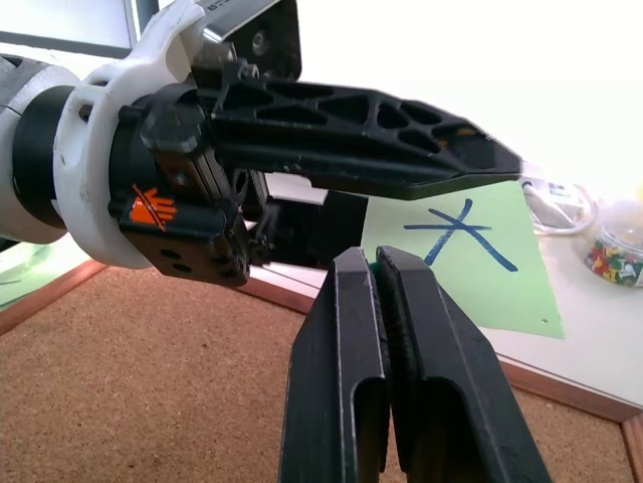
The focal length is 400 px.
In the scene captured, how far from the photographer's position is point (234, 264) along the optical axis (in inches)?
4.59

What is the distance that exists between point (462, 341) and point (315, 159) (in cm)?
5.6

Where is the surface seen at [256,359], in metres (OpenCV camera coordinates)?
(-0.038, 0.076, 0.252)

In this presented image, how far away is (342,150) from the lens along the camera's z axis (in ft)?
0.325

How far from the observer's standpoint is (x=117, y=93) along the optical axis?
105mm

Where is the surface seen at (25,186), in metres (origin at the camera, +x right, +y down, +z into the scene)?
(-0.084, -0.015, 0.113)

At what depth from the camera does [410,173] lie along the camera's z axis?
0.097m

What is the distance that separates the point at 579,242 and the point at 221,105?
439 millimetres

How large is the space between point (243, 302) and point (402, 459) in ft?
0.795

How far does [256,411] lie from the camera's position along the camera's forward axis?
220mm

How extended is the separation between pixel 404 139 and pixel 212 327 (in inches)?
8.48

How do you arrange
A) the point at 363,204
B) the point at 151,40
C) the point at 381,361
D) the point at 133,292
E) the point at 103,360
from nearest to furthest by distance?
the point at 381,361, the point at 151,40, the point at 363,204, the point at 103,360, the point at 133,292

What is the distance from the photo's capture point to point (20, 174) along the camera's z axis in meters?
0.111

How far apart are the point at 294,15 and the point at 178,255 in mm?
92

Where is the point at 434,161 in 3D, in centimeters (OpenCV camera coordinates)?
(2.9, -1.9, 9.6)

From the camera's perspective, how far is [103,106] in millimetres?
101

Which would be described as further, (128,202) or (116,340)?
(116,340)

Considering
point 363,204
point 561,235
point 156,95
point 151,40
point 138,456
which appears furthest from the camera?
point 561,235

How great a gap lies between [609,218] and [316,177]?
14.55 inches

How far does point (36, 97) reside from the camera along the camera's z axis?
0.117m

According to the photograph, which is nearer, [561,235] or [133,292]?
[133,292]

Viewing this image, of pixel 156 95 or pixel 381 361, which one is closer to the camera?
pixel 381 361

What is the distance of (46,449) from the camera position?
0.624 ft
